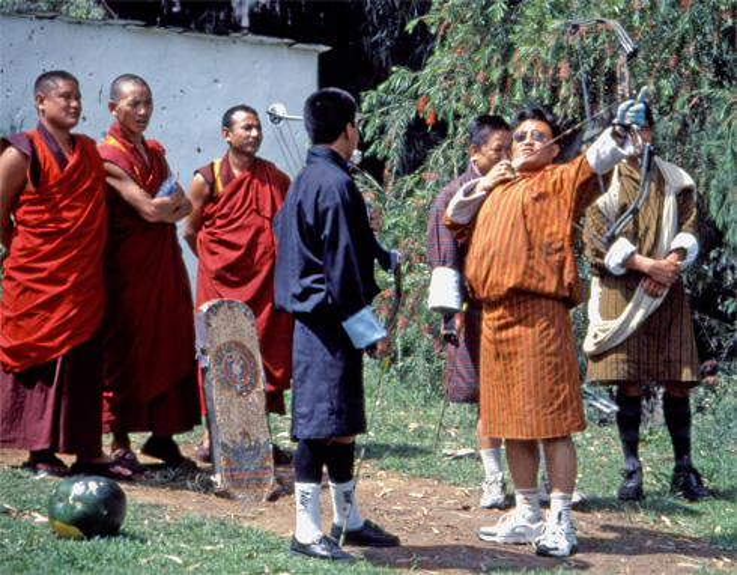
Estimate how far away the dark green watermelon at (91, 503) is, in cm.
782.7
